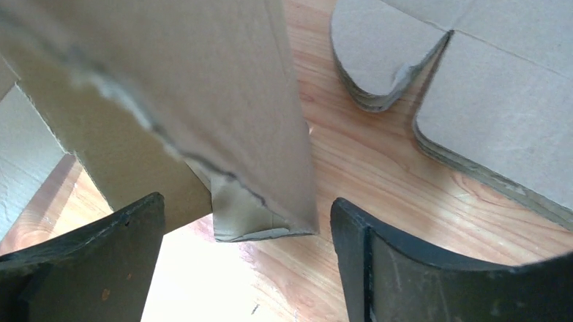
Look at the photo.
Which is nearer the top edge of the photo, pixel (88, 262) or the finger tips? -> The finger tips are nearer the top of the photo than pixel (88, 262).
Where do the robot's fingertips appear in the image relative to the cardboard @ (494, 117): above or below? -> The robot's fingertips appear below the cardboard @ (494, 117) in the image.
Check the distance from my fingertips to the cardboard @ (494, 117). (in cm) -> I estimate 11.3 centimetres.
